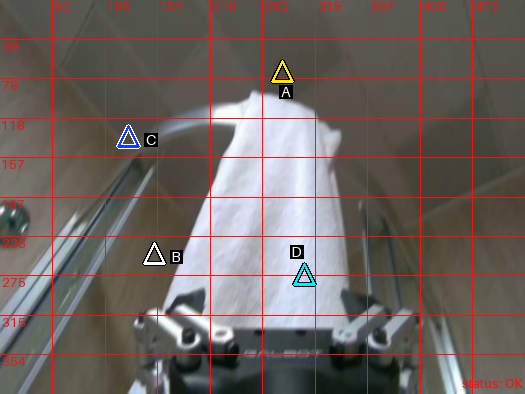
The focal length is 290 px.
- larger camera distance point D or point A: point A
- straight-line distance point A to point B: 0.745 m
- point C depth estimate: 1.194 m
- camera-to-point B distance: 1.176 m
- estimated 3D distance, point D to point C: 1.085 m
